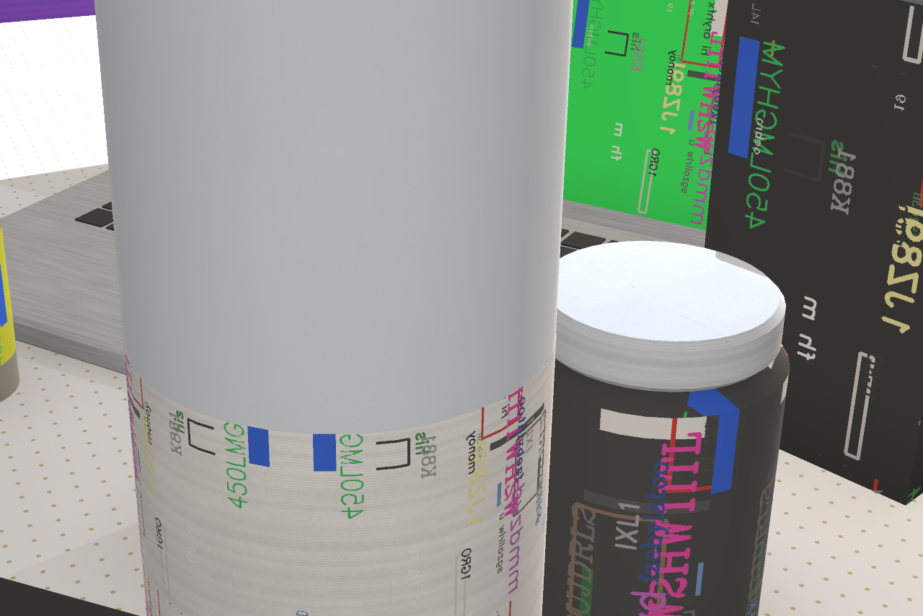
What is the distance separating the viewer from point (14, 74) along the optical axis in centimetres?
97.1

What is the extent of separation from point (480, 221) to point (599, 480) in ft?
0.53

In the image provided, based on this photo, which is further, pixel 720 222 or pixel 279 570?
pixel 720 222

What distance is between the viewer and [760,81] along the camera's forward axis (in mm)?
532

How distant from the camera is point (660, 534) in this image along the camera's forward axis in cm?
41.9

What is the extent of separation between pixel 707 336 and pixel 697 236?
1.047 feet

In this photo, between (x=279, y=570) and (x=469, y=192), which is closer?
(x=469, y=192)

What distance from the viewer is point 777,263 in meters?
0.55

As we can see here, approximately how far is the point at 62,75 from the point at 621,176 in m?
0.42

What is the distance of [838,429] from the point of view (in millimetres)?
553

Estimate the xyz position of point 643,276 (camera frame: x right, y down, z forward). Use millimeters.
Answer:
(51, -9, 434)

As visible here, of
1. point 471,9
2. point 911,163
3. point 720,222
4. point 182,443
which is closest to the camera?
point 471,9

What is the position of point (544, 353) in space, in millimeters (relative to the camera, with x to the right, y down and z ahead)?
(16, 9, 301)

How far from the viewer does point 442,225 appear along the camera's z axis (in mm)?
265

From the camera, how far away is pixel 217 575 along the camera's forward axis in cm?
29.8

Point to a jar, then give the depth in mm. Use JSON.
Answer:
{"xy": [663, 432], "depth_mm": 405}

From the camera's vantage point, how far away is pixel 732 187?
0.55 m
